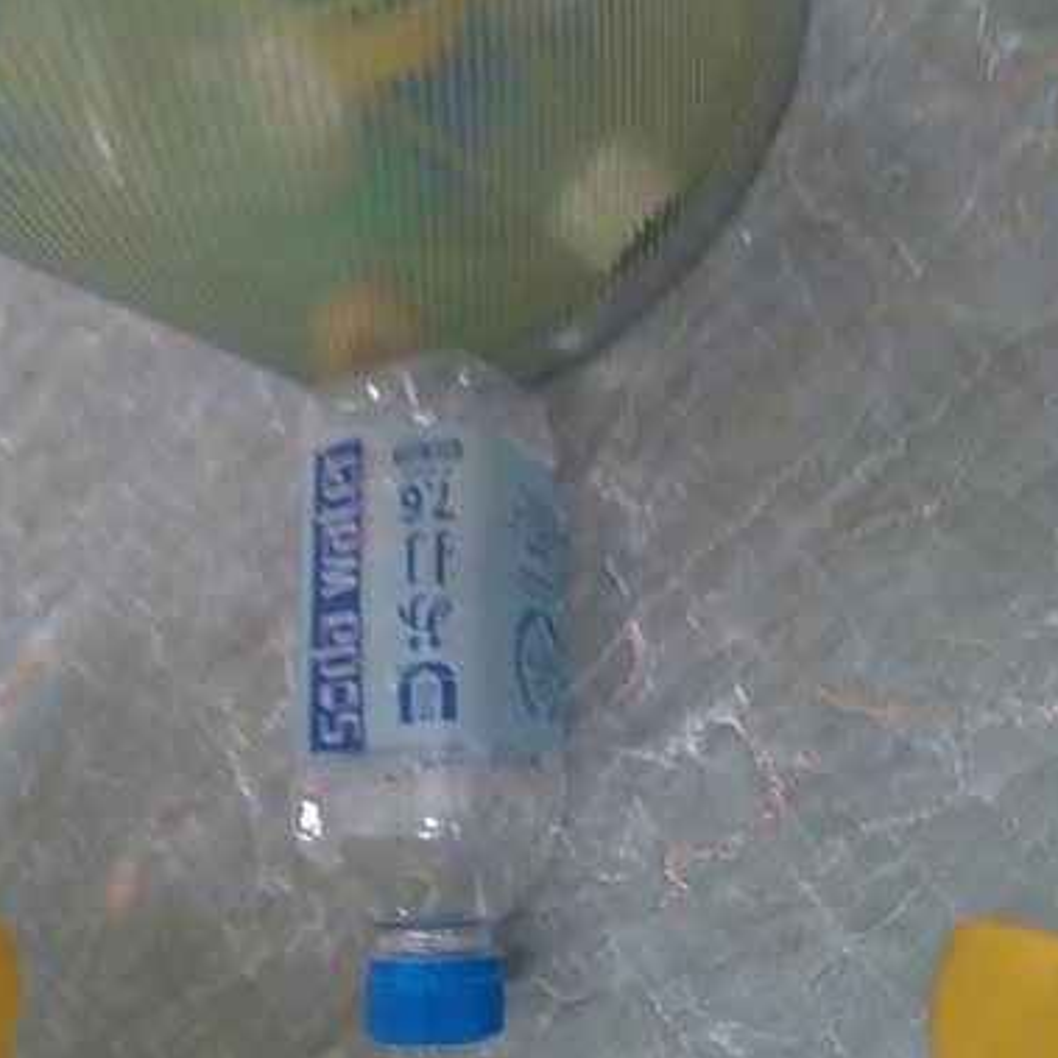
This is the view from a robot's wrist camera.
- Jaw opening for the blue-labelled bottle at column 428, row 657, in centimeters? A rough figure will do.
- about 6 centimeters
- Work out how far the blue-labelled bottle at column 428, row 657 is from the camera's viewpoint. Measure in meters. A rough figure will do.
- about 0.25 meters
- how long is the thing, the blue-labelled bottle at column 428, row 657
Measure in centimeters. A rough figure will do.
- about 16 centimeters
